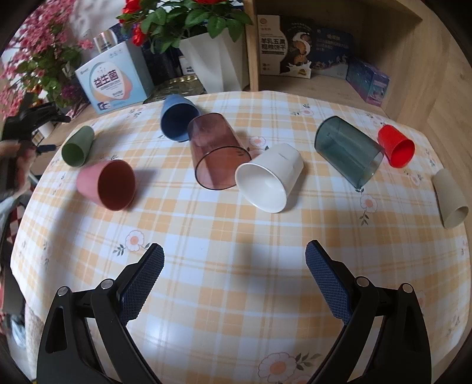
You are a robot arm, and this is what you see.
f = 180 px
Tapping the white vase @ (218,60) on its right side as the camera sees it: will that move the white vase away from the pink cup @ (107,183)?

No.

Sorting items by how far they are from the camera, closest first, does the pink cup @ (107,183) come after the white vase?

No.

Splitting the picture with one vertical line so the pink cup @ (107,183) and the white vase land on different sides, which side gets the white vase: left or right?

Right.

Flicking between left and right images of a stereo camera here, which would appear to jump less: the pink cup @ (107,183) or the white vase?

The white vase.

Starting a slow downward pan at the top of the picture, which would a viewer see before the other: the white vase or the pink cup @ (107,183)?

The white vase.

